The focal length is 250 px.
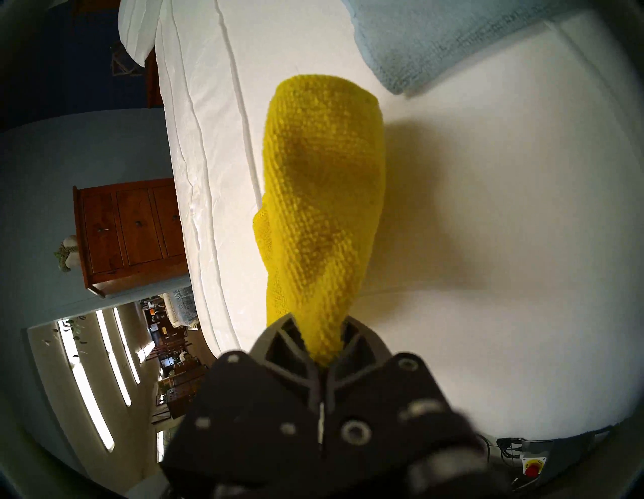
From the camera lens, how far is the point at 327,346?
0.278ft

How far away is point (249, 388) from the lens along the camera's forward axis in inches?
2.41

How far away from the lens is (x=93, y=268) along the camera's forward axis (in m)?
1.192

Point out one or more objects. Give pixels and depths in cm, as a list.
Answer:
- pale blue hand towel (452, 42): 8.4 cm

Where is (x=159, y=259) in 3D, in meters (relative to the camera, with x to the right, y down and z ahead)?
(-0.966, 0.093, 1.406)

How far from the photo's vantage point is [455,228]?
10.8 centimetres

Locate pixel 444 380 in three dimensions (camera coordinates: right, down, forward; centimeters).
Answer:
(7.0, 7.6, 12.5)

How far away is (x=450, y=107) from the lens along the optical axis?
9.9 centimetres

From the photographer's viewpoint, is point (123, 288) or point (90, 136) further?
point (90, 136)

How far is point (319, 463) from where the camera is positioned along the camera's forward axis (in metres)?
0.041

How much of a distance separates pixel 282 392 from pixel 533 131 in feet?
0.396

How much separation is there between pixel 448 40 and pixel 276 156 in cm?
8.6

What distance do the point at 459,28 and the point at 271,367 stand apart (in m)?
0.144

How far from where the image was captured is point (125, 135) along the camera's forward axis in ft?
6.139

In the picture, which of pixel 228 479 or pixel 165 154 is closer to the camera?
pixel 228 479

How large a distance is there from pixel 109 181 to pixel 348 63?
7.609 feet

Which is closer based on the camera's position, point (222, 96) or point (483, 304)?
point (483, 304)

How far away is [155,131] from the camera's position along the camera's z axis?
202.9 cm
